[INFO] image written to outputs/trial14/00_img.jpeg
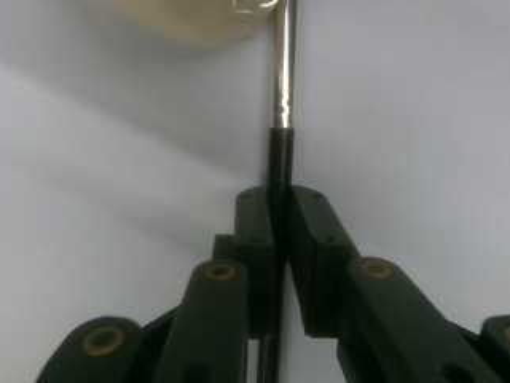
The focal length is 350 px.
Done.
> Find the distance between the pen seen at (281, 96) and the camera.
Its depth is about 0.108 m.
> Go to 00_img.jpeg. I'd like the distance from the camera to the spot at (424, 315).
Maybe 0.055 m.
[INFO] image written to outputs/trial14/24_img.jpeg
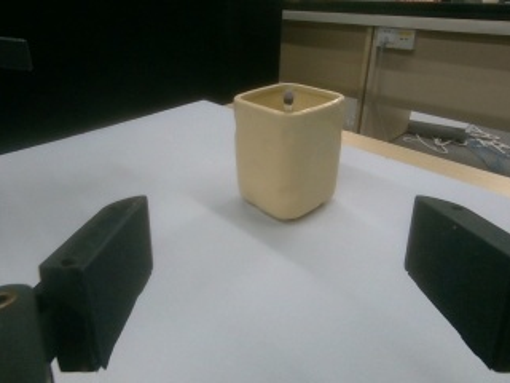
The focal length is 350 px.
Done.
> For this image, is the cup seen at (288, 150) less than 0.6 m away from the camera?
Yes
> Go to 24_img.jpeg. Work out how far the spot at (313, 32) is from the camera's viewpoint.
That's 1.728 m.
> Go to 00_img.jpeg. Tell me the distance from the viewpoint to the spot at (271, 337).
It's about 0.102 m away.
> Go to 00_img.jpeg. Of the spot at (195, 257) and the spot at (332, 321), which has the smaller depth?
It looks like the spot at (332, 321) is nearer.
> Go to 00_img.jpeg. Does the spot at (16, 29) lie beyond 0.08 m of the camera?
Yes
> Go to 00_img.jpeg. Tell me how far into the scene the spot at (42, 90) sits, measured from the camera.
Its depth is about 0.113 m.
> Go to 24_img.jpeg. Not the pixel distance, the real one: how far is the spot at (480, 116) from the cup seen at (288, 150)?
Around 1.487 m, point to point.
